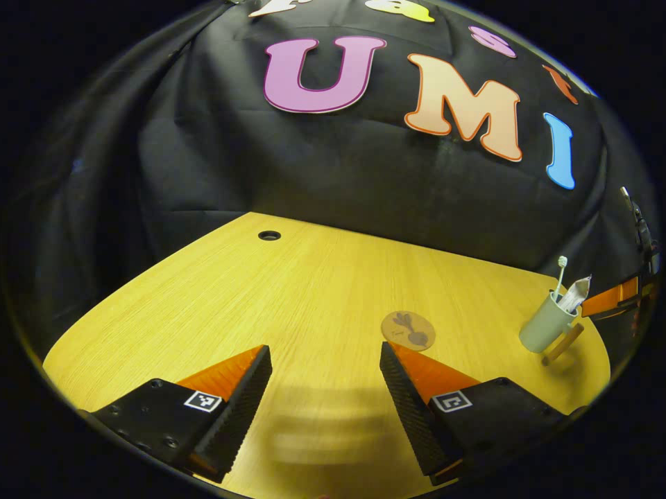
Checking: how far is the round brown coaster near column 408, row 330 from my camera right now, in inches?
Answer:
10.8 in
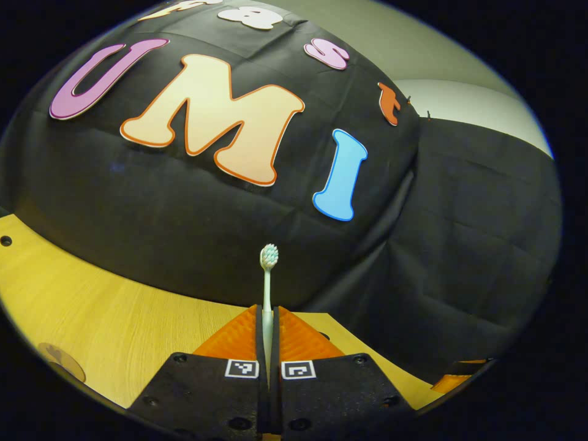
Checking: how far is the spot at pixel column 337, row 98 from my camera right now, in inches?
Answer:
18.2 in
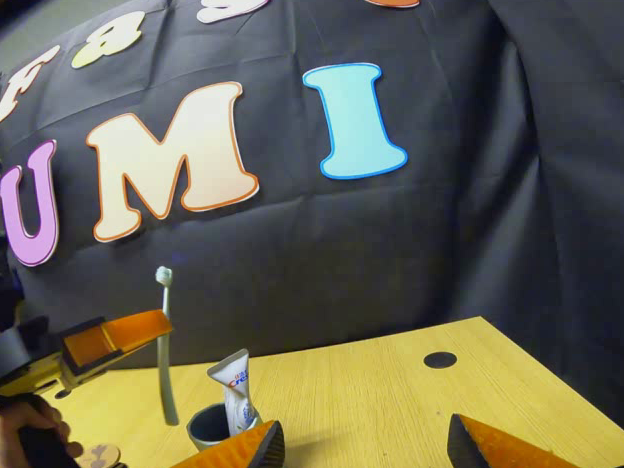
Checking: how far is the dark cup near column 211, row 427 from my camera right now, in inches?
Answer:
10.7 in
